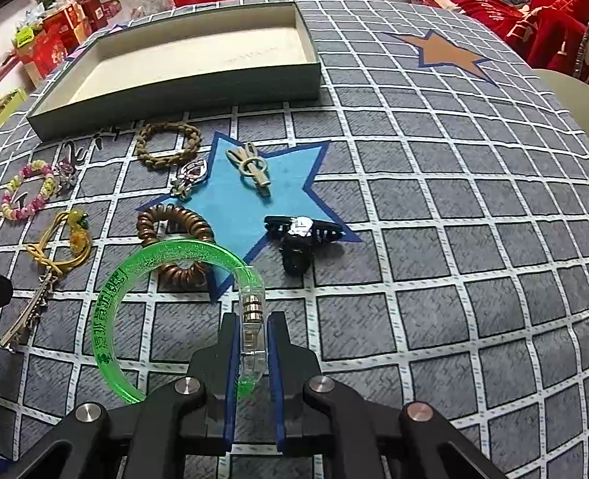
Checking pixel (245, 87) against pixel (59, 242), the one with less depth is pixel (59, 242).
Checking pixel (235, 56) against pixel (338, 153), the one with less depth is pixel (338, 153).
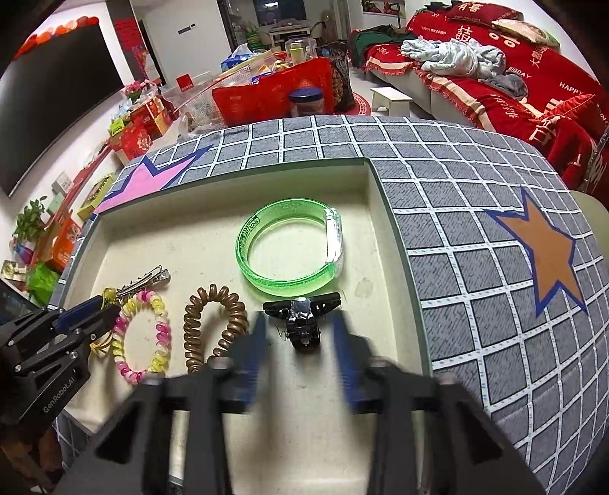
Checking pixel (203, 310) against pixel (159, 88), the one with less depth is pixel (203, 310).
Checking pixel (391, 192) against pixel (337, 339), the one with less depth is pixel (337, 339).
